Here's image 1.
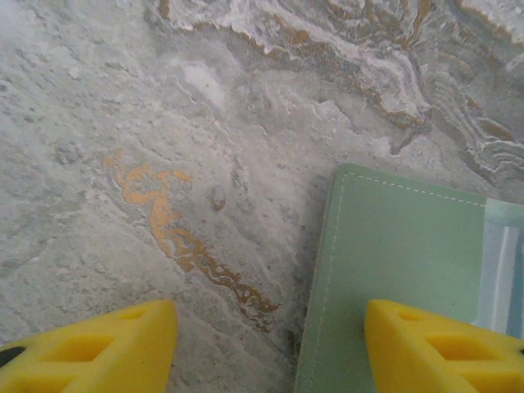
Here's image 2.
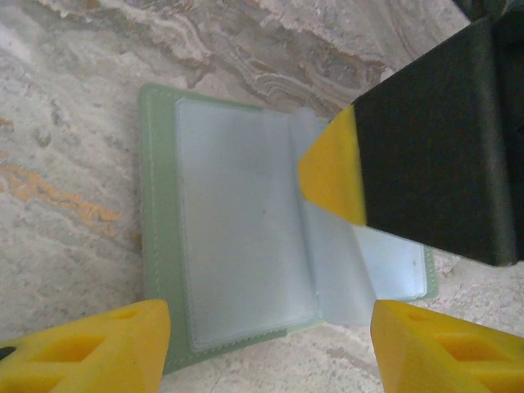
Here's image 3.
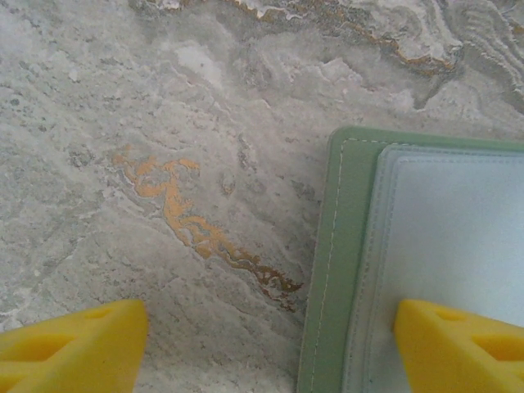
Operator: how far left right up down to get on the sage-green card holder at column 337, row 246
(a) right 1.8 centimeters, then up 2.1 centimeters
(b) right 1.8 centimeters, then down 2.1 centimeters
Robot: a
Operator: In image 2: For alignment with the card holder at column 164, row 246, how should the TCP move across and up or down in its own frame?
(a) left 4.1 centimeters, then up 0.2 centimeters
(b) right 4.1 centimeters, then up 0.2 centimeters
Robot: a
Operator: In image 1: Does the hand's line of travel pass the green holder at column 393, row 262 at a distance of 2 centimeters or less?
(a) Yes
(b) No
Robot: b
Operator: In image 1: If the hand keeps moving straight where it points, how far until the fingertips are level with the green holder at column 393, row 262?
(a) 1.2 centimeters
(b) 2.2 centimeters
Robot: a
